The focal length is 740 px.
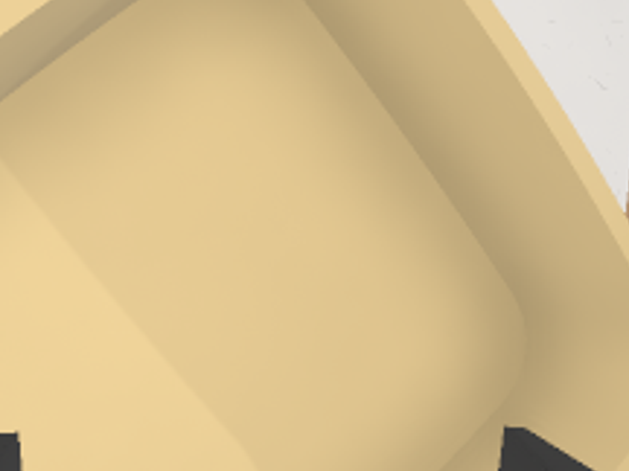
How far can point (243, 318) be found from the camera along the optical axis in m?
0.23

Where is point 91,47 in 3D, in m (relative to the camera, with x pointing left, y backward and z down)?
(0.065, -0.207, -0.056)

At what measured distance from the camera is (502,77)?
0.614 ft

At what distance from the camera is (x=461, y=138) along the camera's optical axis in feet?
0.73

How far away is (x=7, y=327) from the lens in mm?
198

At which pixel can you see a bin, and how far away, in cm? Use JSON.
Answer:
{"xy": [164, 335], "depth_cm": 21.6}

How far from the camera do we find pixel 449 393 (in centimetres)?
25.4

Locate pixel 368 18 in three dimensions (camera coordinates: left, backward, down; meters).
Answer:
(-0.017, -0.214, -0.064)

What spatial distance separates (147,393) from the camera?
21.3 cm

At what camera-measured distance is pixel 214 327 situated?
0.22 m

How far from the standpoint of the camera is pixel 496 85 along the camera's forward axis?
0.628 feet
